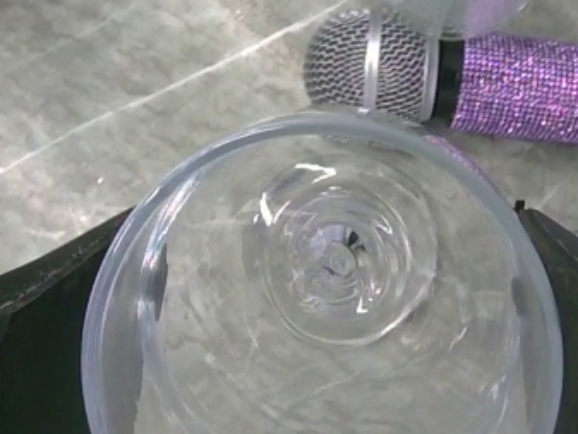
Is point (347,38) in excess of 470 mm from the lens? Write 1 for yes and 0 for no.
=> 0
What's the distance to point (529,268) from the camera position?
=> 132 mm
How far off is point (553,343) from point (529,268)?
=> 19 mm
Estimate the extra distance from the camera to point (289,108) compared with point (433,33).
=> 56 mm
Could you estimate how far point (424,66) is from the camera?
=> 247 mm
Point (553,343) — depth?
=> 116 mm
Could you estimate how far point (90,102) is from the camera?
=> 309 mm
For the log: distance between point (424,66) and point (90,102)?
=> 153 mm
